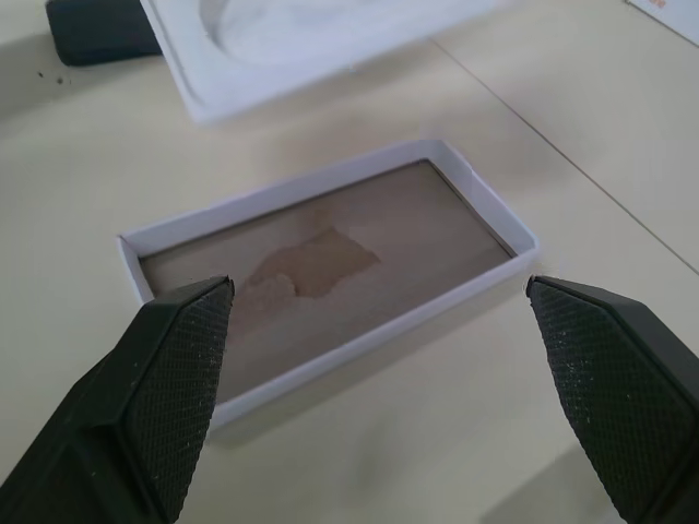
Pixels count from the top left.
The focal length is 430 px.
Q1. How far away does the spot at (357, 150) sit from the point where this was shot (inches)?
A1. About 9.9 in from the camera.

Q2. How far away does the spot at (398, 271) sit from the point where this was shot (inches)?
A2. About 8.3 in from the camera.

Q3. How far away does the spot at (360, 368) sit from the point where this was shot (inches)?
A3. About 6.8 in from the camera.

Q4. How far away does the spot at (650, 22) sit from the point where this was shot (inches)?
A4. About 15.1 in from the camera.

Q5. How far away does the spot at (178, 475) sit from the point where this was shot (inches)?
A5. About 2.8 in from the camera.

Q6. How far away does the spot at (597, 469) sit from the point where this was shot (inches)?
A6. About 3.0 in from the camera.

